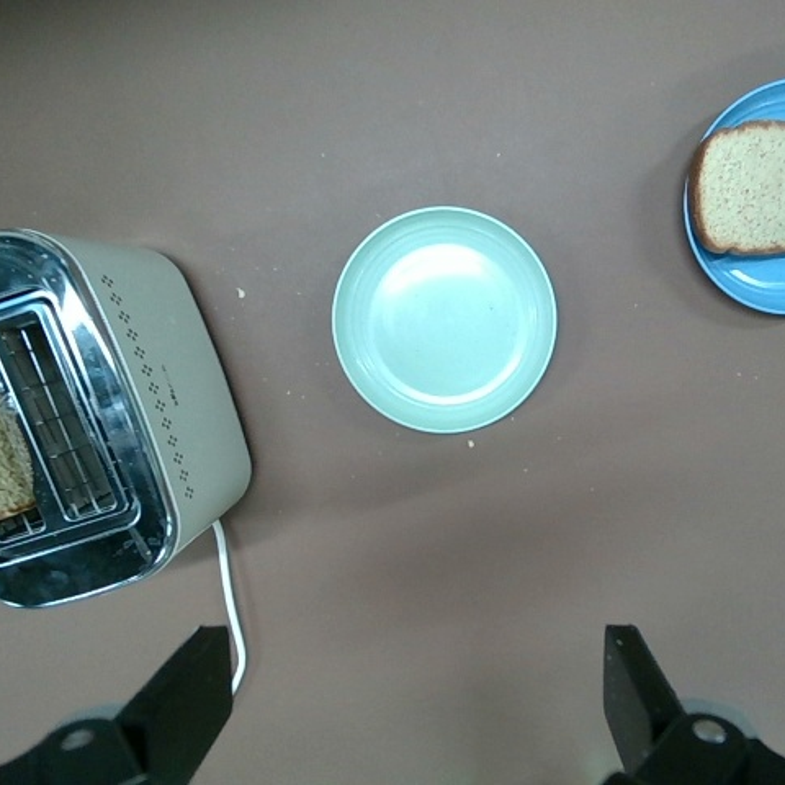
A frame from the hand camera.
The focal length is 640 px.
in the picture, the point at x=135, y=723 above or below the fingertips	Below.
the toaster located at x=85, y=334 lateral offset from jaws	Left by 9.1in.
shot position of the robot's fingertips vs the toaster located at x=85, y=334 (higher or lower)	Lower.
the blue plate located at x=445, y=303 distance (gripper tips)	17.3in.
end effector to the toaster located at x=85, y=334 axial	9.8in.
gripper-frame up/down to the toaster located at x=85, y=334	Up by 3.3in.
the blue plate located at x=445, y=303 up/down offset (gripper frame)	Up by 4.4in.
